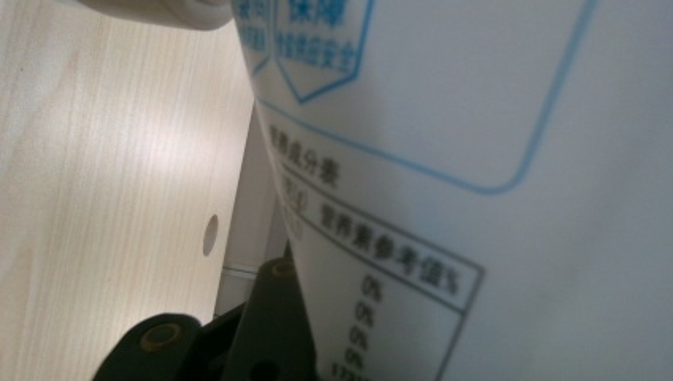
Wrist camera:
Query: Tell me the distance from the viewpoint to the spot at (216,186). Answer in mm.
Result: Roughly 404 mm
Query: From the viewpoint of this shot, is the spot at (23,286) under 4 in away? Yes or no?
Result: No
